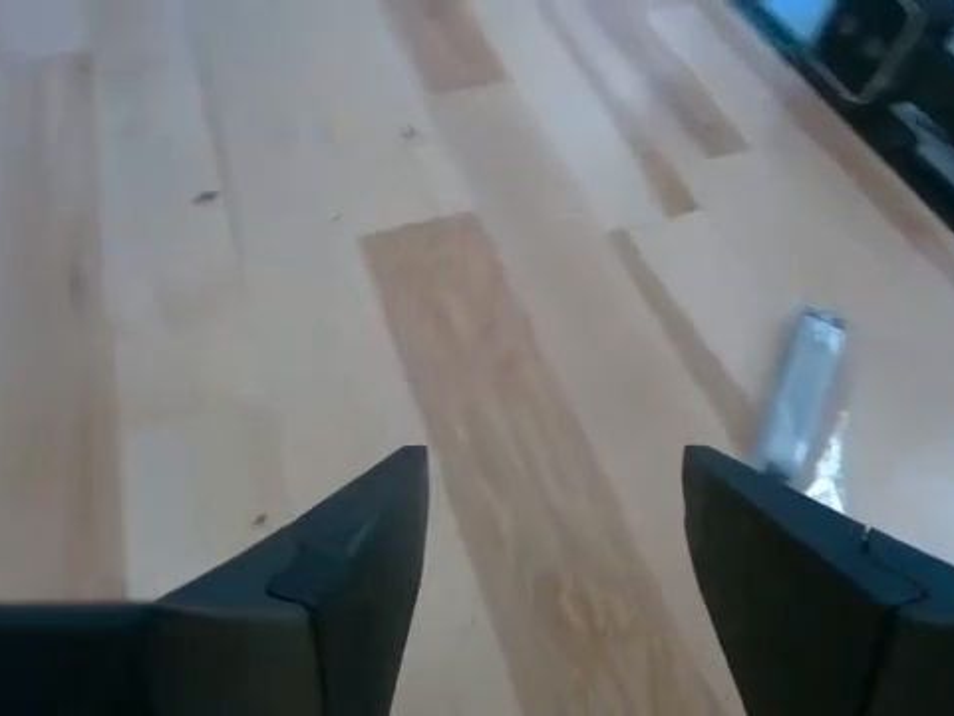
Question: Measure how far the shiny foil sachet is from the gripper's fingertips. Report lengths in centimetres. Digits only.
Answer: 13.3

